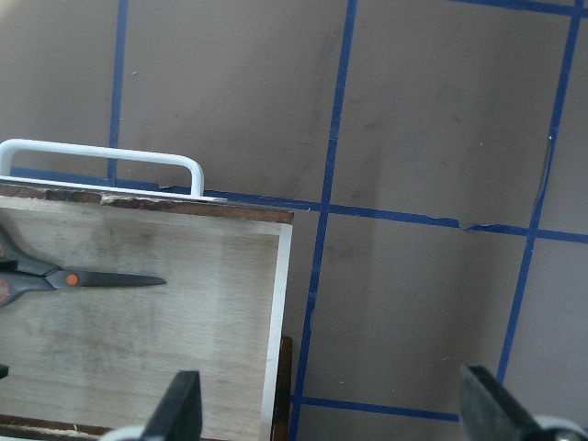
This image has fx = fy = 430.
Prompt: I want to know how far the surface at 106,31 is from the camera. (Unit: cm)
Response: 45.5

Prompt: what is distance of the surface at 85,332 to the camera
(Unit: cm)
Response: 37.9

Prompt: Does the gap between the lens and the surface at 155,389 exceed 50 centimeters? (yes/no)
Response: No

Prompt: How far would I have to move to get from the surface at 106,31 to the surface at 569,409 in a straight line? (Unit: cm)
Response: 68.5

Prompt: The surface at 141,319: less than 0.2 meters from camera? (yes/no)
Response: No

